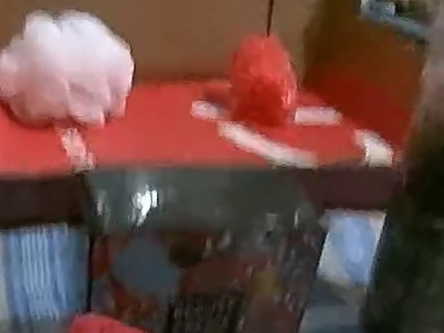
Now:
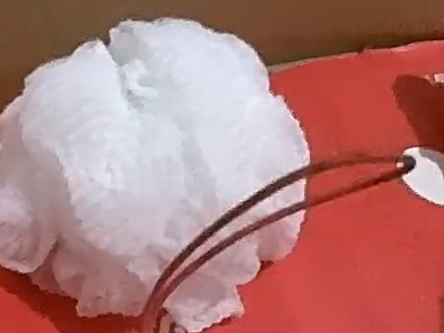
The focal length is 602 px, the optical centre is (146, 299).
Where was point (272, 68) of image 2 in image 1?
[140, 82]
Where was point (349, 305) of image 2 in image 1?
[150, 128]
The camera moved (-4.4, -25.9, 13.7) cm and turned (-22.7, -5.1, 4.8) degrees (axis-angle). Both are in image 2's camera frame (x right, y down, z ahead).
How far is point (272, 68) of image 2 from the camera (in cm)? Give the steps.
Match in image 1: (140, 82)
Lens distortion: too large to triangulate
Depth ~ 24.0 cm
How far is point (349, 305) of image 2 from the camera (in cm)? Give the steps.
Match in image 1: (150, 128)
Lens distortion: too large to triangulate
Depth ~ 17.7 cm
